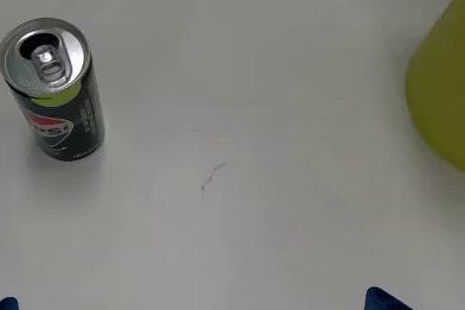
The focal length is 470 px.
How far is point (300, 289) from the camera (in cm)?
33.4
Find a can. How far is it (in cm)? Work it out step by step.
Position in the image: (52, 77)
Edge pixels: (20, 107), (93, 70)
Apparent size = sqrt((93 - 20)^2 + (107 - 70)^2) = 82 px
Actual size ≈ 4.9 cm
Depth = focal length * actual size / apparent size = 470 * 4.9 / 82 = 28.1 cm
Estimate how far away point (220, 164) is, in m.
0.362
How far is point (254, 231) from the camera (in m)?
0.346
